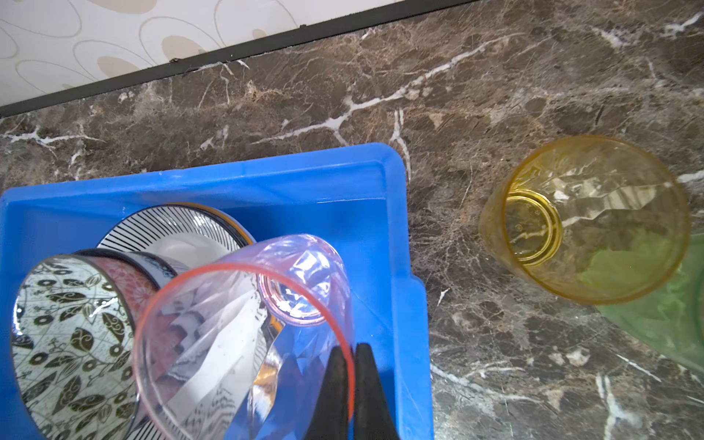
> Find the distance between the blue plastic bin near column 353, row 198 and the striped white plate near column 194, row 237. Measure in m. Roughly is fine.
0.16 meters
